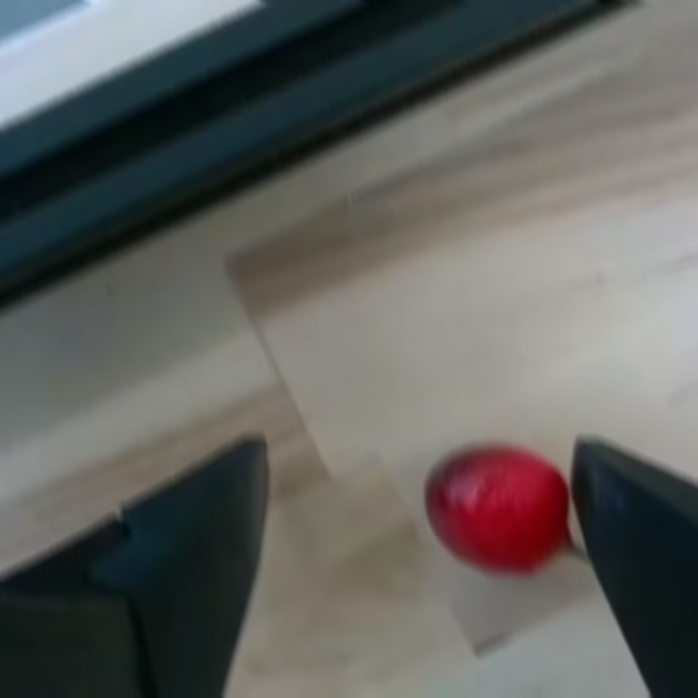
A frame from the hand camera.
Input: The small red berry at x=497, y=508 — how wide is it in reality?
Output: The span of the small red berry at x=497, y=508 from edge to edge is 2.3 cm.
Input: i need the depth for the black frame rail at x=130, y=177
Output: Along the camera's viewing axis, the black frame rail at x=130, y=177 is 9.6 cm out.
